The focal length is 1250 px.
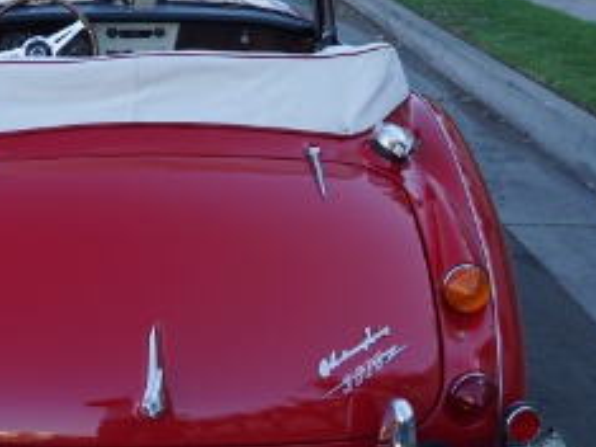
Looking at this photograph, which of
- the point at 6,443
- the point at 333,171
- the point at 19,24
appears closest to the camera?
the point at 6,443

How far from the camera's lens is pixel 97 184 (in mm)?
2926

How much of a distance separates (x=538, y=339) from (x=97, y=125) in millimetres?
2242

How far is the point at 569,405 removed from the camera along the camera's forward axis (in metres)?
4.19

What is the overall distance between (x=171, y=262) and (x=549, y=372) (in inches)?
79.5

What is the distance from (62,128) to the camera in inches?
119

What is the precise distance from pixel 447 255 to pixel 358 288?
0.81ft

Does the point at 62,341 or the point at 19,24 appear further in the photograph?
the point at 19,24

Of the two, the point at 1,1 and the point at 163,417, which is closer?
the point at 163,417

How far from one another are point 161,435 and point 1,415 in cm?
34

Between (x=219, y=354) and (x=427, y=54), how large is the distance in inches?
323

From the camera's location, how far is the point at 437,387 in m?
2.82

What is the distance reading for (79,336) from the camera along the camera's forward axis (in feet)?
8.81

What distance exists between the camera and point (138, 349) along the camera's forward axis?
2685 millimetres

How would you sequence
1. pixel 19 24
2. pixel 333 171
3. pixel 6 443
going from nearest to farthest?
pixel 6 443, pixel 333 171, pixel 19 24

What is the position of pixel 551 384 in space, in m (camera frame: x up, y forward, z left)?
(-0.54, 4.34, -0.84)

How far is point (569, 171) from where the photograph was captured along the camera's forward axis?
7.13m

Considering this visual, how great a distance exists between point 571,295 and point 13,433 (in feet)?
10.1

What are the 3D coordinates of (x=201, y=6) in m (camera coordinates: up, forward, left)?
(0.83, 4.79, 0.37)

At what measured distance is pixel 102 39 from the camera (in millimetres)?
4651

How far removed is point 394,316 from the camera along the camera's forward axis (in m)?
2.84

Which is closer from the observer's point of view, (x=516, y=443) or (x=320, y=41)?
(x=516, y=443)

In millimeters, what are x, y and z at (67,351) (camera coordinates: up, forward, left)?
(-277, 2668, 497)
